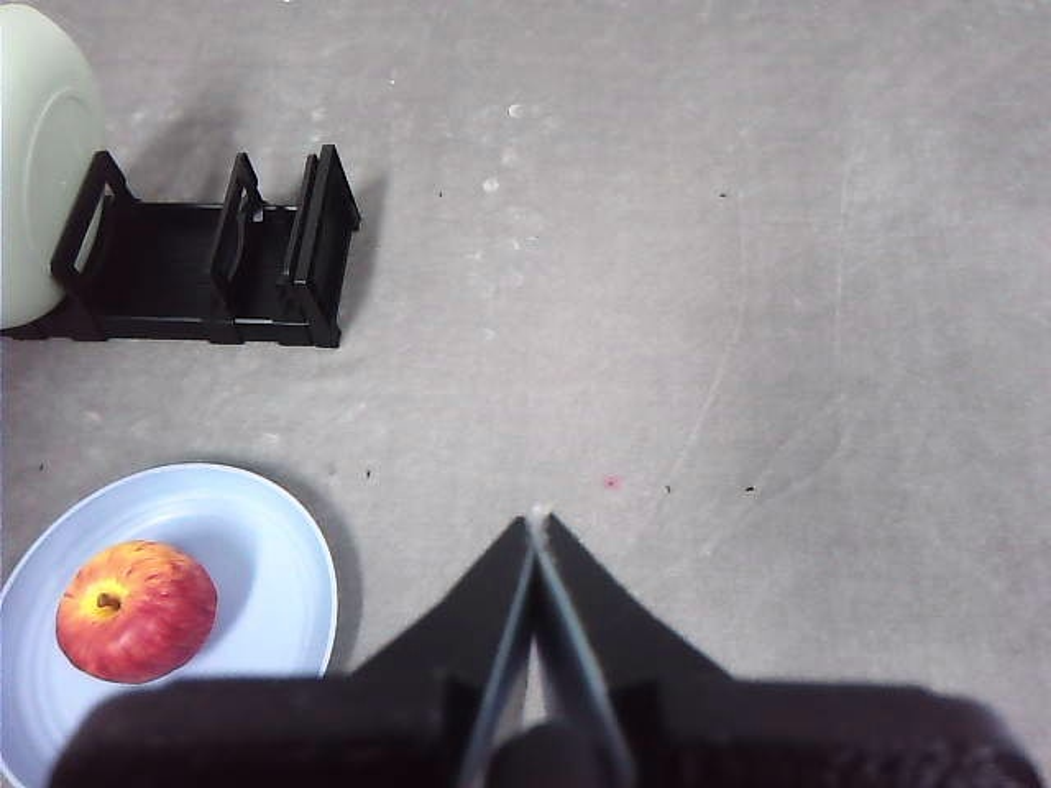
Which half of the photo should I crop off to keep the apple at column 137, row 608, right or left?
Right
To push the apple at column 137, row 608 off the farther of the photo's left and right edges, which side of it do I poke, left or right?
Left
Which vertical rule-of-thirds line is the plate at column 260, row 545 farther from: left or right?
Right
